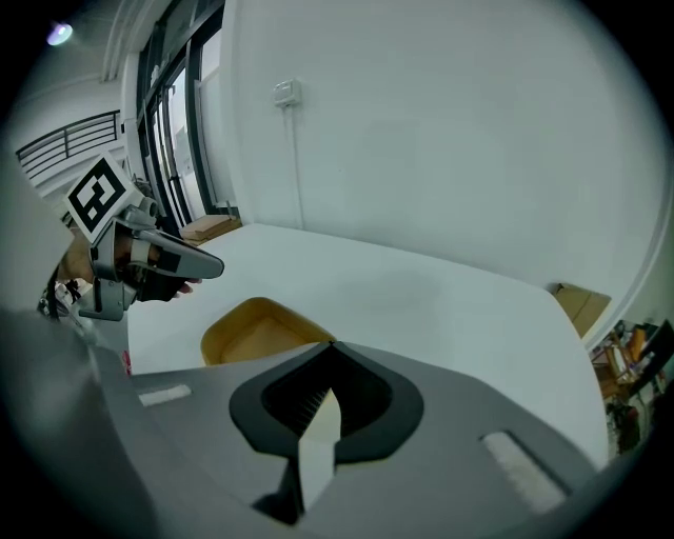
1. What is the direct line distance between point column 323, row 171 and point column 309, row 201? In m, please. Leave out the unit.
0.12
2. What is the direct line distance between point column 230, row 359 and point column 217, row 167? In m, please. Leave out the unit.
1.55
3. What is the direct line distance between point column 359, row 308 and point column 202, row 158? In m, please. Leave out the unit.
1.77
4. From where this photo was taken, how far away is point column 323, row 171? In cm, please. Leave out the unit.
48
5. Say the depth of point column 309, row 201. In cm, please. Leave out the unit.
56
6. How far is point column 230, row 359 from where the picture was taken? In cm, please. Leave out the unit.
17
